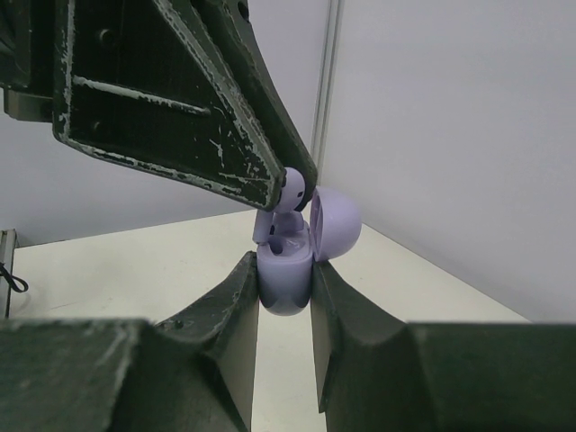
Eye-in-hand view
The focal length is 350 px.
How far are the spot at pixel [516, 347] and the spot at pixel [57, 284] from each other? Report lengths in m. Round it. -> 0.64
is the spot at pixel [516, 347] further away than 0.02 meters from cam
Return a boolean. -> true
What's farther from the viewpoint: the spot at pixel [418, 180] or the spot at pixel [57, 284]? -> spot at pixel [418, 180]
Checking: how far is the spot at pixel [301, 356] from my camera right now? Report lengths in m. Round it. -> 0.46
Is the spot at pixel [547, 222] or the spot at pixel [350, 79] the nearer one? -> spot at pixel [547, 222]
